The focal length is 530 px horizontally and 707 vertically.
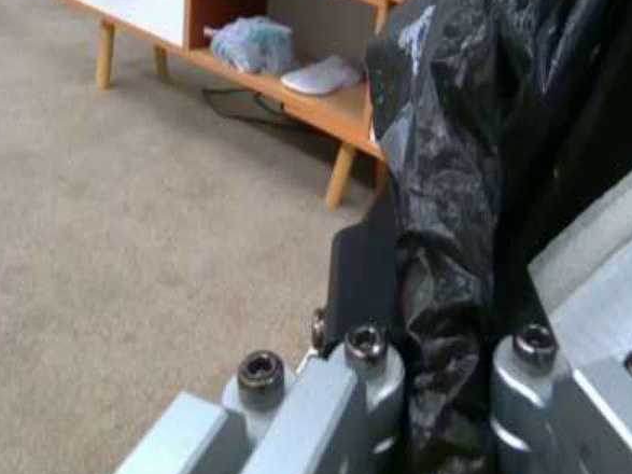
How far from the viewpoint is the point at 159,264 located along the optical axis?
3.028 feet

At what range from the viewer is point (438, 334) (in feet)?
0.313

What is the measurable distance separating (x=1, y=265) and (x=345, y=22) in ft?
2.791

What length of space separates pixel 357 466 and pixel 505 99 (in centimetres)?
7.0

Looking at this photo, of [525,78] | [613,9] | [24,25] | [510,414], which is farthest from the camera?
[24,25]

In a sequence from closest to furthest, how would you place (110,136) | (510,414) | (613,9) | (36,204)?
(510,414) < (613,9) < (36,204) < (110,136)

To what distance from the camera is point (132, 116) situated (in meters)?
1.368

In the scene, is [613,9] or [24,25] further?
[24,25]

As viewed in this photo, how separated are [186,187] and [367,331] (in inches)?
42.67

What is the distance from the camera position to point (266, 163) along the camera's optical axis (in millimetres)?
1300

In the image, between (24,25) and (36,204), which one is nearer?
(36,204)

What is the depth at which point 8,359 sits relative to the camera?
2.353 feet

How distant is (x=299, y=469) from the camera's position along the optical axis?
0.234 ft

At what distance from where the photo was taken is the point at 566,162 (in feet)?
0.491

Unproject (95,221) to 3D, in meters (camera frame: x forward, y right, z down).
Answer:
(0.991, -0.397, -0.022)

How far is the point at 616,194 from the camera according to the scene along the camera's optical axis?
0.458 ft

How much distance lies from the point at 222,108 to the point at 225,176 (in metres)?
0.353

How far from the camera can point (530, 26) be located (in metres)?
0.116

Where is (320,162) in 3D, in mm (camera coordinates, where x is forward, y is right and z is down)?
(1368, 13, -146)

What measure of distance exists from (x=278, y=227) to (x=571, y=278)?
959 millimetres

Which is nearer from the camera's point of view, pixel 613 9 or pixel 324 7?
pixel 613 9

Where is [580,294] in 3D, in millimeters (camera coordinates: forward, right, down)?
(134, 70, 12)

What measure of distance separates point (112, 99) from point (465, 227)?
1466 millimetres
